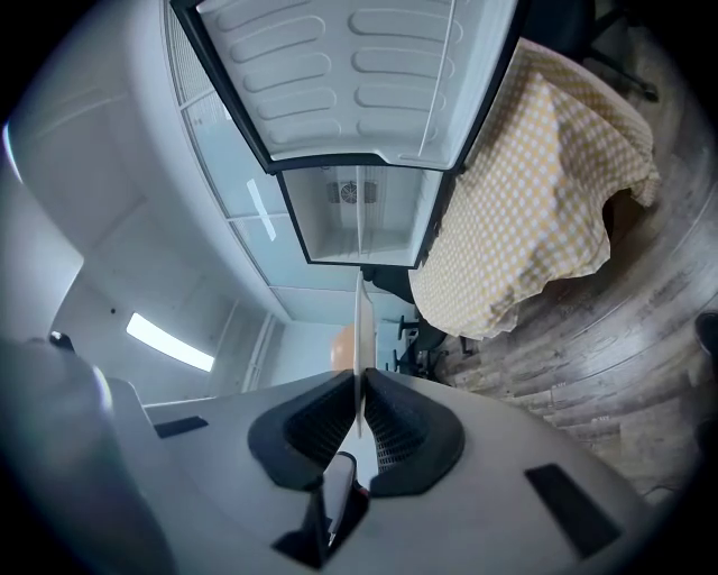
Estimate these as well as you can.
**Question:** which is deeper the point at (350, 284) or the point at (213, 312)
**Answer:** the point at (213, 312)

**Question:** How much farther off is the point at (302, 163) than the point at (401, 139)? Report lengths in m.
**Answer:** 0.06 meters

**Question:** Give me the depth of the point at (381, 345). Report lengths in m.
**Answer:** 2.50 meters

